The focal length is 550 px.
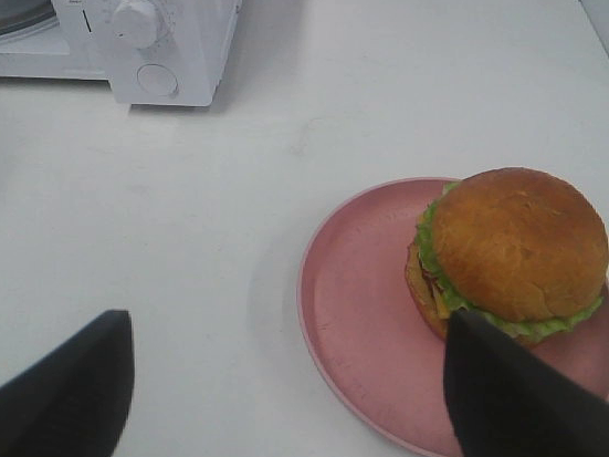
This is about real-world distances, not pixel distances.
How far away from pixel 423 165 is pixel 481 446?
1.330ft

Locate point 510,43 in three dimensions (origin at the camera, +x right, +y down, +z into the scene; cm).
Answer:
(22.5, -20.3, 60.8)

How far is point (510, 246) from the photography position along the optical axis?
319mm

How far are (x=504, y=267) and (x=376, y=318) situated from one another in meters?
0.105

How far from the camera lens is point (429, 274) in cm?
36.0

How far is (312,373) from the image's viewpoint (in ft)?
1.223

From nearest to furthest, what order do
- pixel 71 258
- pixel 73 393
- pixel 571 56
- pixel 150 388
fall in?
pixel 73 393 → pixel 150 388 → pixel 71 258 → pixel 571 56

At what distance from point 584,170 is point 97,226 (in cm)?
41.7

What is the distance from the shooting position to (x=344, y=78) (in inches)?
22.46

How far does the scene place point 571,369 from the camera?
0.367 meters

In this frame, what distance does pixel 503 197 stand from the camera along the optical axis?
0.339 metres

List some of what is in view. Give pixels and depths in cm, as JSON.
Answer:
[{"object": "round pink plate", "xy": [364, 325], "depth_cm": 38.9}, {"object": "burger", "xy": [514, 249], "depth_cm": 31.9}]

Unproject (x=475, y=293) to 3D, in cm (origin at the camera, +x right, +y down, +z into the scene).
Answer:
(10.1, 3.8, 33.2)

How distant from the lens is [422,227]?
0.375m

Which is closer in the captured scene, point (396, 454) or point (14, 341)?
point (396, 454)

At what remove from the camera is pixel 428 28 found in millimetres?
626

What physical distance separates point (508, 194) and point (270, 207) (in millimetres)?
196

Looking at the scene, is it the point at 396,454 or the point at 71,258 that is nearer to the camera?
the point at 396,454
